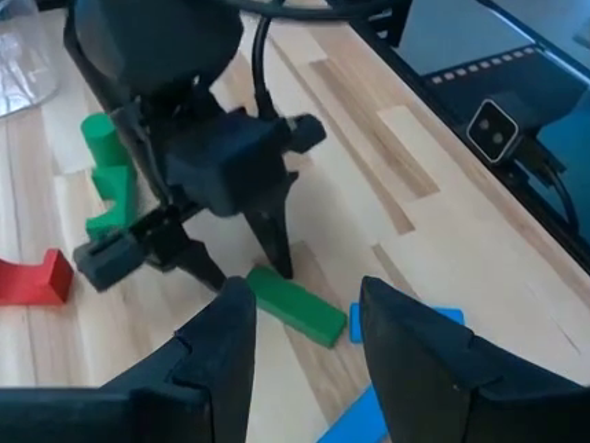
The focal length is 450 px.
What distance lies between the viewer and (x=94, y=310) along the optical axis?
308 mm

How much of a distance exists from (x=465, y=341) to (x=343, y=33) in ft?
1.698

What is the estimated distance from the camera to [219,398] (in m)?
0.061

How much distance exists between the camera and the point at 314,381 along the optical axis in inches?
11.37

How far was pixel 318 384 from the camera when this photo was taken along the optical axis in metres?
0.288

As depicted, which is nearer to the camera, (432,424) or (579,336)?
(432,424)

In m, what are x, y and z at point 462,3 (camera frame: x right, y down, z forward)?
(0.788, -1.030, 2.152)

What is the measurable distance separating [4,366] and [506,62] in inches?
80.11

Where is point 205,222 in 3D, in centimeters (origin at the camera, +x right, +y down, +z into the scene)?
(-7.3, 0.1, 36.0)

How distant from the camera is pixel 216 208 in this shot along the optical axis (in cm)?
22.4

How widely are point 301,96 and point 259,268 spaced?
0.702 ft

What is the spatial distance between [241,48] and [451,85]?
1442 millimetres

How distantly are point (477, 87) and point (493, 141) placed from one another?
1.522m

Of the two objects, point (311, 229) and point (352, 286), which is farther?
point (311, 229)

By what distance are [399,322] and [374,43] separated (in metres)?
0.499

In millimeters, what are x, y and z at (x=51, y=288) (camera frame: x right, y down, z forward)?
(-166, 45, 291)

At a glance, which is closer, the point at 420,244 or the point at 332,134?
the point at 420,244

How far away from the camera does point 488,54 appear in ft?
6.237

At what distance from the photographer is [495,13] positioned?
210.6cm

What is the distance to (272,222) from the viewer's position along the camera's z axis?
0.301 m

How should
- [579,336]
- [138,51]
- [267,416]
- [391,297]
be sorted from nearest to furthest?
[391,297]
[138,51]
[267,416]
[579,336]

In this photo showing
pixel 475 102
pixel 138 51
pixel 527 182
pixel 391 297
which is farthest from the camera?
pixel 475 102

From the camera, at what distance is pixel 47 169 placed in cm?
38.4
